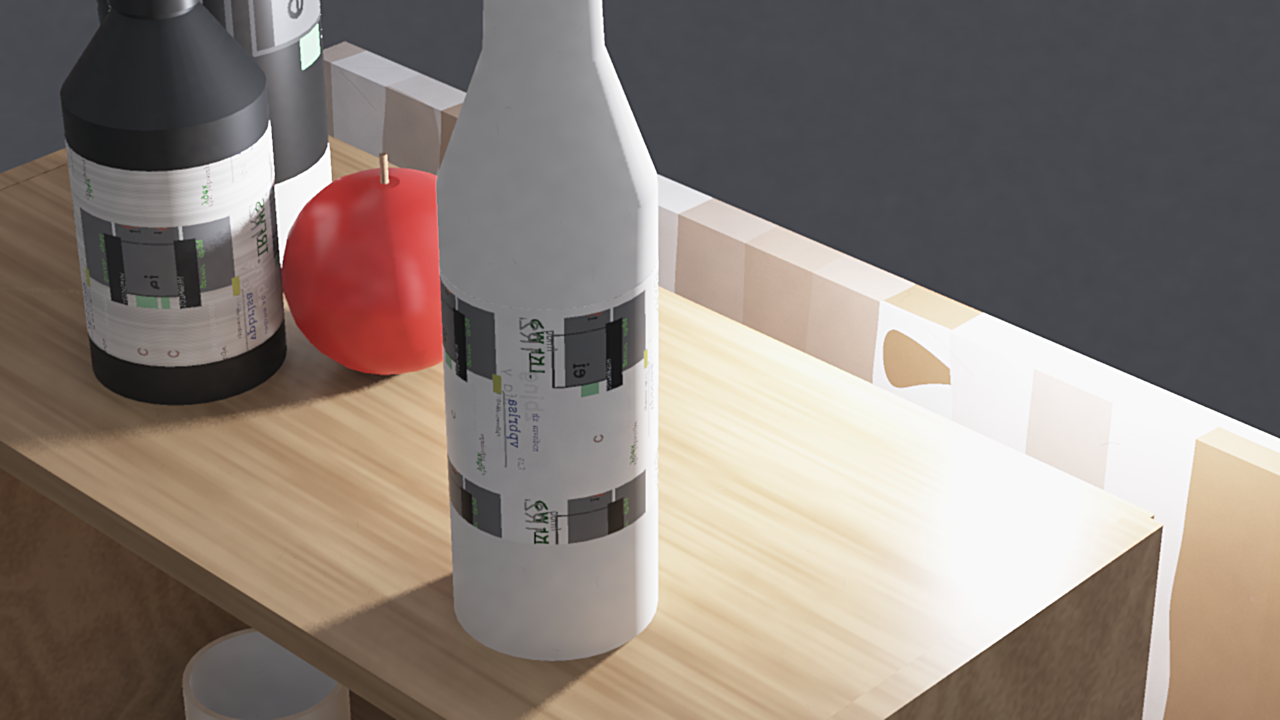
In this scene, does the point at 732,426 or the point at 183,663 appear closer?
the point at 732,426

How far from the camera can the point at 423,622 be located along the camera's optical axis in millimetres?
818

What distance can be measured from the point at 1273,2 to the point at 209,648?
325.2 centimetres

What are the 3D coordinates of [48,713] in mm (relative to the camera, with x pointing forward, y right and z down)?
(1175, -248, 148)

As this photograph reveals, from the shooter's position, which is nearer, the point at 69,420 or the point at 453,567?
the point at 453,567

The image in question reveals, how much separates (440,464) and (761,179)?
2794 millimetres

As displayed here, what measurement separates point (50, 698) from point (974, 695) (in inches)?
19.71

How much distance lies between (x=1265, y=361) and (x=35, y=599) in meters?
2.32

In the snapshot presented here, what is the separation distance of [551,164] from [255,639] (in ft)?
1.68

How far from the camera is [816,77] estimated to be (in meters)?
3.94

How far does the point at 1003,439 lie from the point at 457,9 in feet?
10.40

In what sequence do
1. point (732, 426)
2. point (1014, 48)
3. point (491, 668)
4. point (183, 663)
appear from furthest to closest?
point (1014, 48) > point (183, 663) > point (732, 426) > point (491, 668)

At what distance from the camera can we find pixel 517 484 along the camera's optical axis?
2.537 ft

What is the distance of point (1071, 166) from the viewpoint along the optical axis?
3.69 metres

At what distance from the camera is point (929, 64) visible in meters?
3.98

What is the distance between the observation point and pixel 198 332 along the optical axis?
2.991 ft

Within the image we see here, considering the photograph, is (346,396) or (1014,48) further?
(1014,48)

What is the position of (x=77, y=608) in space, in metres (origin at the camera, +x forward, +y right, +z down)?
(1.166, -0.234, 0.103)

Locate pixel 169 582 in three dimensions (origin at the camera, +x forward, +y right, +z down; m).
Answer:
(1.200, -0.201, 0.095)

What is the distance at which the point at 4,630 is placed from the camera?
114.0cm

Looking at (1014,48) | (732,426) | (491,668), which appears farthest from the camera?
(1014,48)

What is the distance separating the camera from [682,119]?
12.539ft

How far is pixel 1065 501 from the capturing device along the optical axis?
873 millimetres
